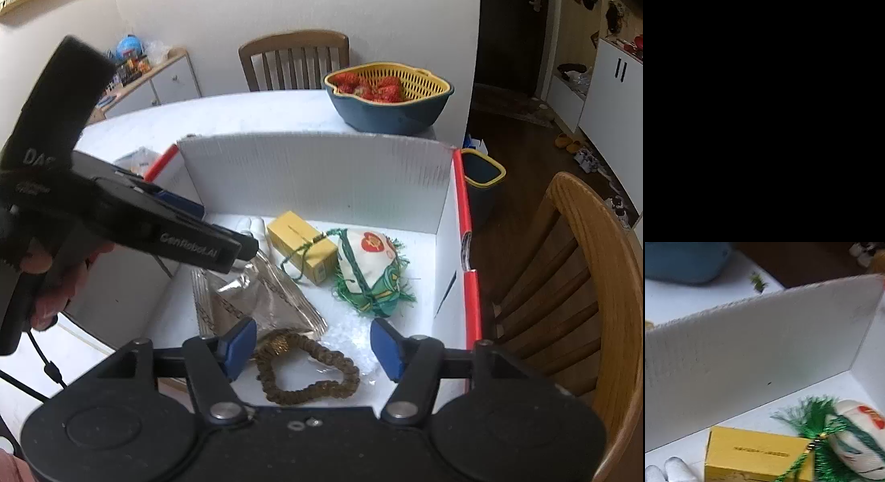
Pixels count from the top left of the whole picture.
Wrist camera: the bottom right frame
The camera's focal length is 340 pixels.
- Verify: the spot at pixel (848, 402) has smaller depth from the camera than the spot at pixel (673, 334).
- No
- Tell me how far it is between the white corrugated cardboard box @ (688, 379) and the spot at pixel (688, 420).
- 4.3 cm
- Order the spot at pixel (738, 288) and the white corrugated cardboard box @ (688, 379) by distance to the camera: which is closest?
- The white corrugated cardboard box @ (688, 379)
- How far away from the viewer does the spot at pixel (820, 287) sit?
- 21.7 cm
